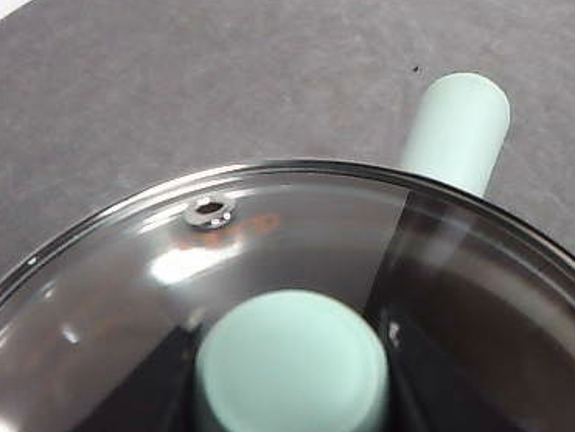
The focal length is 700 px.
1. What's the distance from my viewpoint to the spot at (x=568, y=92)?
I'd estimate 414 mm.
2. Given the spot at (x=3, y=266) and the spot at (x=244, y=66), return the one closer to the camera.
It's the spot at (x=3, y=266).
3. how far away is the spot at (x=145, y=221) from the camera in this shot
188 mm, roughly.
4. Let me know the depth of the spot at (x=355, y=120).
413 mm.
